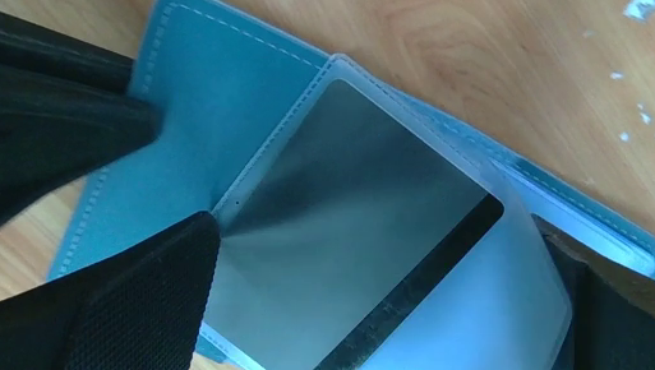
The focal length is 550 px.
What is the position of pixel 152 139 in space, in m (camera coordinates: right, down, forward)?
(-0.044, -0.012, 0.146)

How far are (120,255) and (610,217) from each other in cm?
13.1

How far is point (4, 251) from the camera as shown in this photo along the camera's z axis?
0.174 metres

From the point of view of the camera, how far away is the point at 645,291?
8.7 centimetres

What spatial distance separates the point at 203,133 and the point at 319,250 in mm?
43

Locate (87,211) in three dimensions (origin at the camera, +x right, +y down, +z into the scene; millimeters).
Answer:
(-67, 7, 163)

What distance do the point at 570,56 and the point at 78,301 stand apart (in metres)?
0.126

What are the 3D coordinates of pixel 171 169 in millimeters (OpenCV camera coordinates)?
(-41, -5, 153)

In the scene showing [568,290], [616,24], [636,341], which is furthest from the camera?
[616,24]

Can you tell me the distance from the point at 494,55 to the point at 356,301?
0.248 feet

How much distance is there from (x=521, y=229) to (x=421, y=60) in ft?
0.167

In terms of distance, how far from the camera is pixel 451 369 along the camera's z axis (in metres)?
0.142

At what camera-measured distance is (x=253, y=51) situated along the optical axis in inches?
5.52

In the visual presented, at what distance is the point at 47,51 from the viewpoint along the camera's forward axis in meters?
0.116

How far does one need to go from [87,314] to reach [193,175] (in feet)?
0.218

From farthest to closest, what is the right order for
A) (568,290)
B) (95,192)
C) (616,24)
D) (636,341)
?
1. (95,192)
2. (616,24)
3. (568,290)
4. (636,341)

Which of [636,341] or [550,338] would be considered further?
[550,338]

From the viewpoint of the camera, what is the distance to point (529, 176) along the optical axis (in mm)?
152

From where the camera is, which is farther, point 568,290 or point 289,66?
point 289,66

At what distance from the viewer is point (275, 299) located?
0.504ft

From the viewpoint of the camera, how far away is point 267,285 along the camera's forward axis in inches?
6.02

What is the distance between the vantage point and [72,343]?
0.087 meters

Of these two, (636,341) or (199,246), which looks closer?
(636,341)
